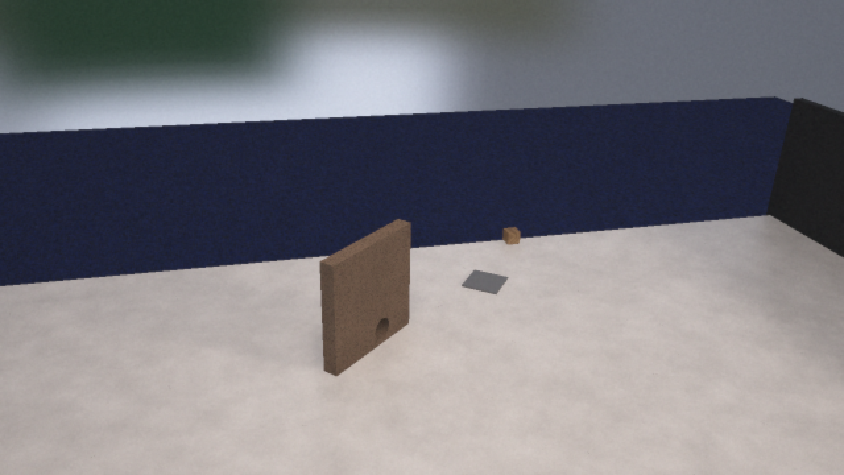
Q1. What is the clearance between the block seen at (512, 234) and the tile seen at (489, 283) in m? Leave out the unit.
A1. 0.128

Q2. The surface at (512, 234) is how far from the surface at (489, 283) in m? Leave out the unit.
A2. 0.168

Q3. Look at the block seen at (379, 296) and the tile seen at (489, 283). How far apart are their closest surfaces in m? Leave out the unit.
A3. 0.147

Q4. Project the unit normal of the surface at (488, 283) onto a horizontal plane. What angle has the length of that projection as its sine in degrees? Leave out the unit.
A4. 1

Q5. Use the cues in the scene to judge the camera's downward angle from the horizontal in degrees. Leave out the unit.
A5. 25

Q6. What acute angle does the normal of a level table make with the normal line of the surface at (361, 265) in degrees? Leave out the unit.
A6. 90

